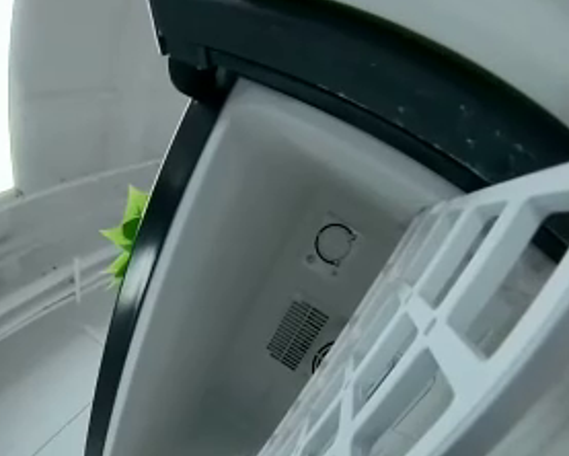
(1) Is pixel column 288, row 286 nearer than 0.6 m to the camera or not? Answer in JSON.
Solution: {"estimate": true}
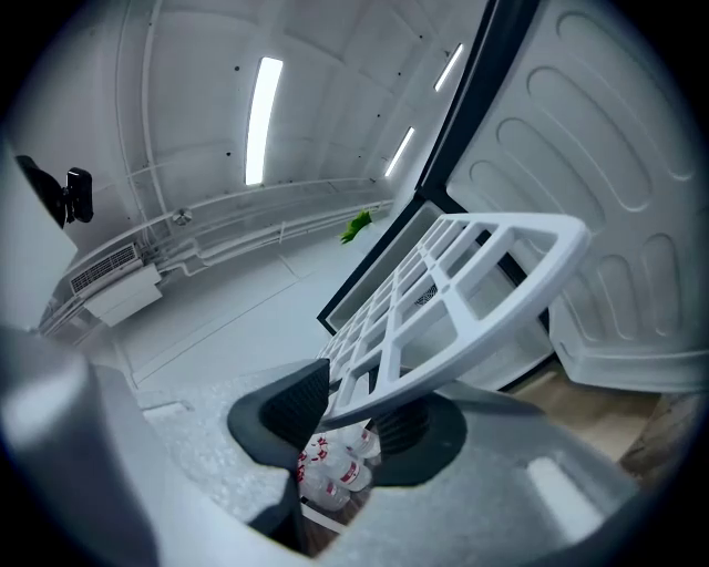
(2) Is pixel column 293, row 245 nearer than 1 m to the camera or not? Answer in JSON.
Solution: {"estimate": false}
